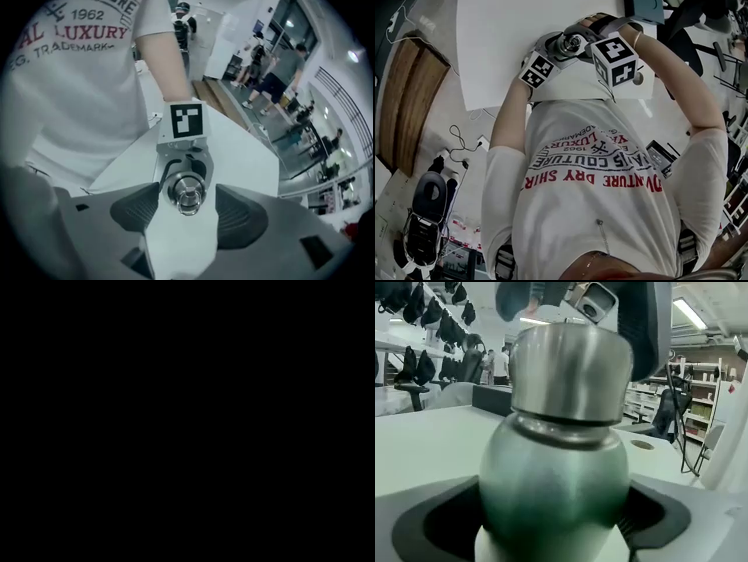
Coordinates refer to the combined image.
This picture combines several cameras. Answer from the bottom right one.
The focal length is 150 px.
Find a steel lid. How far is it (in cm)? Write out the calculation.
Position in the image: (567, 376)
Edges: (564, 420), (576, 323)
Span in the image = sqrt((576 - 564)^2 + (420 - 323)^2) = 98 px
Actual span ≈ 4.0 cm
Depth = focal length * actual span / span in the image = 150 * 4.0 / 98 = 6.1 cm
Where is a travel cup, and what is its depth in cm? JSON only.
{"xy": [553, 500], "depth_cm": 5.7}
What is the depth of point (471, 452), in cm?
20.5
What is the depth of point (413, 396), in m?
0.76
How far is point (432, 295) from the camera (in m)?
0.79
